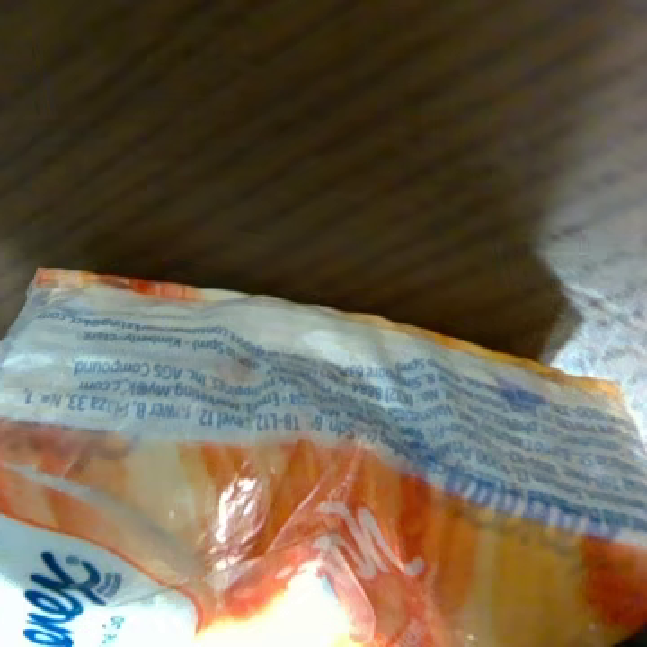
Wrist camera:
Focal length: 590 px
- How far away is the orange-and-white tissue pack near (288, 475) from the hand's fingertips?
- About 4.0 cm from the orange-and-white tissue pack near (288, 475).
